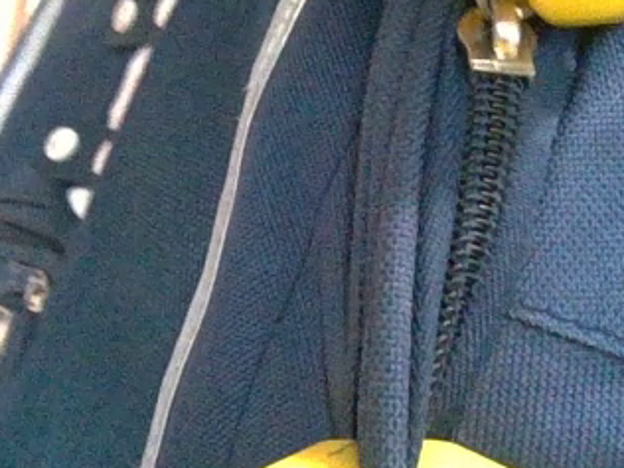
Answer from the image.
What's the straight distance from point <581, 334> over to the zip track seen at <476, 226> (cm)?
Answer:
About 1.8 cm.
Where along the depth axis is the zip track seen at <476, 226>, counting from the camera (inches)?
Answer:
About 3.7 in.
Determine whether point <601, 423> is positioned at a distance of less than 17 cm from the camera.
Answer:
Yes.
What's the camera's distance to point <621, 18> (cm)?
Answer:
About 9.9 cm.
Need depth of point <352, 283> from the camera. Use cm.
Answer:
About 10.3 cm.
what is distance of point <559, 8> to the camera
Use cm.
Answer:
About 9.5 cm.
